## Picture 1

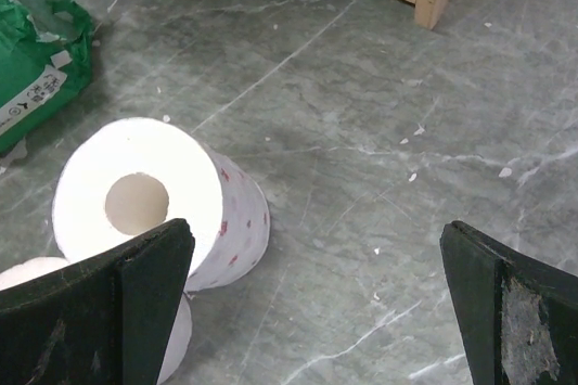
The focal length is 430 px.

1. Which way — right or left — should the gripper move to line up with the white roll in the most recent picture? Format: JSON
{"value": "left"}
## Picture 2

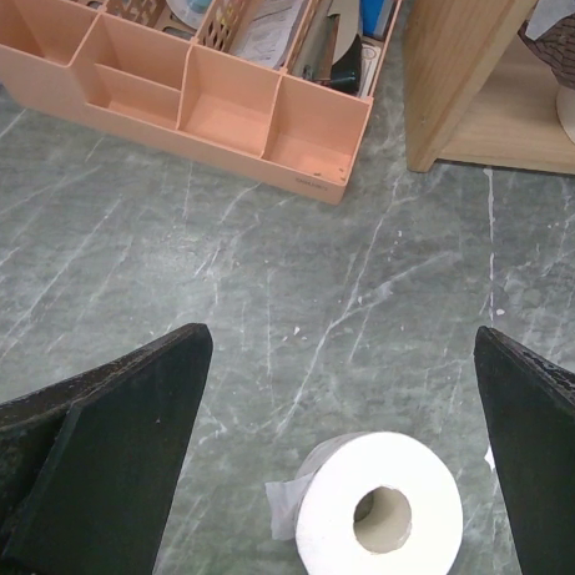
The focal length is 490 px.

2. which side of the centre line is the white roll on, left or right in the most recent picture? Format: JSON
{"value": "right"}
